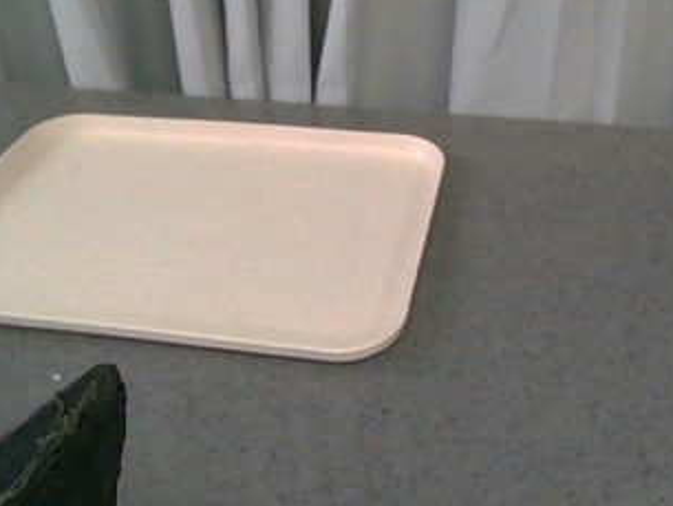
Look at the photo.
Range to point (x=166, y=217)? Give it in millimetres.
around 580 millimetres
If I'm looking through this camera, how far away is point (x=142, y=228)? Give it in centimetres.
around 57 centimetres
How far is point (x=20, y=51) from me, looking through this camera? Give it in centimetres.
around 76 centimetres
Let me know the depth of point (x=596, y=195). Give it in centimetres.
around 58 centimetres
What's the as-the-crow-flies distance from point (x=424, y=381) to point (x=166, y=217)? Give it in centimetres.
around 22 centimetres
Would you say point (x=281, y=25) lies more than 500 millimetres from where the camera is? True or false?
true
